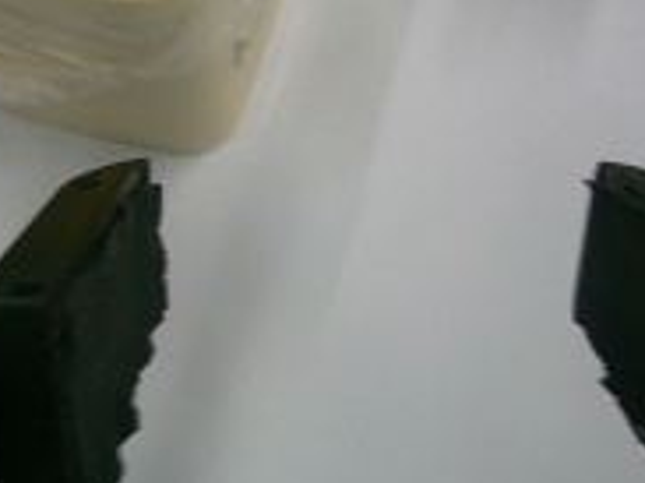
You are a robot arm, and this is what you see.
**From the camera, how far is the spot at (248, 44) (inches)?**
14 inches

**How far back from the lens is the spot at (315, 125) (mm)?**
391 millimetres

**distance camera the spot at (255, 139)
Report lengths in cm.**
39 centimetres

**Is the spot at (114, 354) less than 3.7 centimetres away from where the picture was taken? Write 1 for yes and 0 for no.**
0

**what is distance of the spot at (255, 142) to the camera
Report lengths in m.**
0.39 metres

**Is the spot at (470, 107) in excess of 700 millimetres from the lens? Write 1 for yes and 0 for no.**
0

